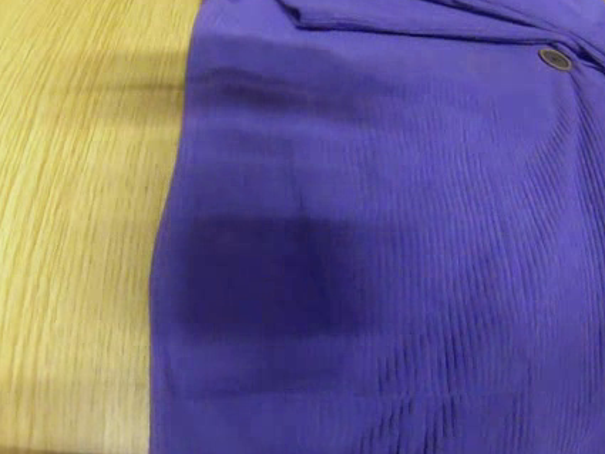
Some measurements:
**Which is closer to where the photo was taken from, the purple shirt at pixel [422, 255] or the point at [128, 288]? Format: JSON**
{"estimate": "point at [128, 288]"}

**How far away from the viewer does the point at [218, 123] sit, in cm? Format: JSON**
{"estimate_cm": 19.2}

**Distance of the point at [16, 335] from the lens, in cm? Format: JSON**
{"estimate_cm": 13.6}

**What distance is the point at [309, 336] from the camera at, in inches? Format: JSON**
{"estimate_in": 6.2}

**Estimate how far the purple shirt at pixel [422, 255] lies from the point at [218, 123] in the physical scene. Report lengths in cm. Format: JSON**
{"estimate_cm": 10.5}

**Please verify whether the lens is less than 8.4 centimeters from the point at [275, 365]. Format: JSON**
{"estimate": false}

